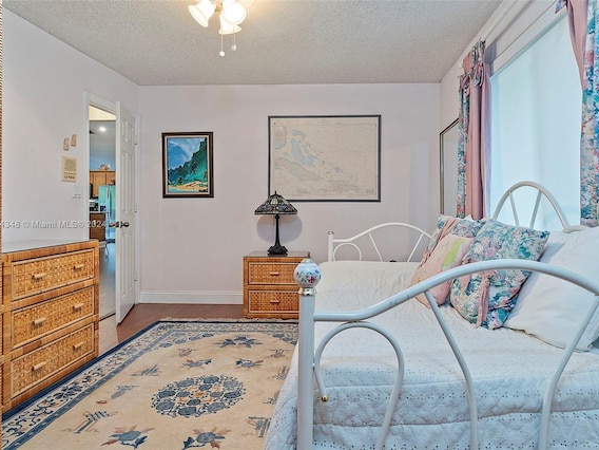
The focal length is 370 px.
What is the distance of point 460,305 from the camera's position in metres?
1.49

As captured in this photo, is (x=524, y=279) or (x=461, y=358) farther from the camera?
(x=524, y=279)

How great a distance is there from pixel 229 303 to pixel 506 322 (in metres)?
3.12

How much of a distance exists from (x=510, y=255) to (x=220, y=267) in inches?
124

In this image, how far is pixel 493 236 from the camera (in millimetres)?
1542

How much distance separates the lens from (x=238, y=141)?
400 centimetres

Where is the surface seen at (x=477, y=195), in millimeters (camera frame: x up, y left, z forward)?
(192, -1176, 2437)

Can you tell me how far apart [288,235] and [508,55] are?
8.21ft

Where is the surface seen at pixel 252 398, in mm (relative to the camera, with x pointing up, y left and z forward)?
(-913, 246, 1971)

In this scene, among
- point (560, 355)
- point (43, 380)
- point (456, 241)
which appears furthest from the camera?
point (43, 380)

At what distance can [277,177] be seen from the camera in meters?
3.95

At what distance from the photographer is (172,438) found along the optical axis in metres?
1.64

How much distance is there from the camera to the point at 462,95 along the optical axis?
2762 mm

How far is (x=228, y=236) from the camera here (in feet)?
13.2

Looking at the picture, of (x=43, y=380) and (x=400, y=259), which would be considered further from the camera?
(x=400, y=259)

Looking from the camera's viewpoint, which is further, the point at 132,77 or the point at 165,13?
the point at 132,77

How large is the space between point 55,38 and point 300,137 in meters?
2.20

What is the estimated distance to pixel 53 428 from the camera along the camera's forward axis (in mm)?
1734

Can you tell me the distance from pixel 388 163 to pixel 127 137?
2.65 m

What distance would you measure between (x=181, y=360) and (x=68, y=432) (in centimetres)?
82

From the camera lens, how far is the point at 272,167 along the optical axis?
13.0 feet

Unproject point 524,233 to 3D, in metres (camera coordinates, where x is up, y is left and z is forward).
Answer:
(-0.03, -0.86, 1.40)

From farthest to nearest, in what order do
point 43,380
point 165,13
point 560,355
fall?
point 165,13 → point 43,380 → point 560,355
